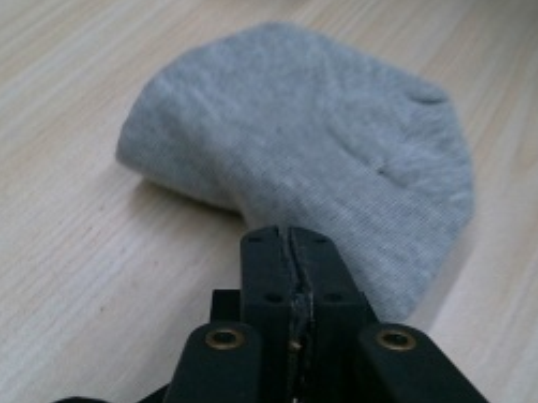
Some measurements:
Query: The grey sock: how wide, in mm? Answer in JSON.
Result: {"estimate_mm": 71}
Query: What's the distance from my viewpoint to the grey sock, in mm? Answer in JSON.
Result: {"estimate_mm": 117}
